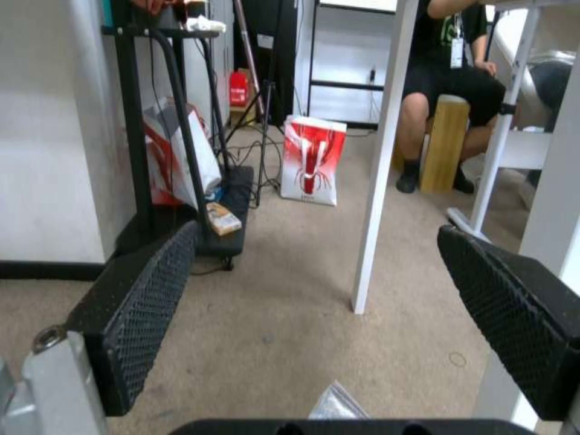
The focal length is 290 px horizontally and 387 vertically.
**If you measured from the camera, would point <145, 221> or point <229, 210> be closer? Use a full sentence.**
Between point <145, 221> and point <229, 210>, the one more in the foreground is point <145, 221>.

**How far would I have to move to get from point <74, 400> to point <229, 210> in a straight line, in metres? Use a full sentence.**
From point <74, 400> to point <229, 210> it is 1.152 m.

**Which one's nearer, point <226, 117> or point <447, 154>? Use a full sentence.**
Of point <226, 117> and point <447, 154>, nearest the camera position is point <447, 154>.

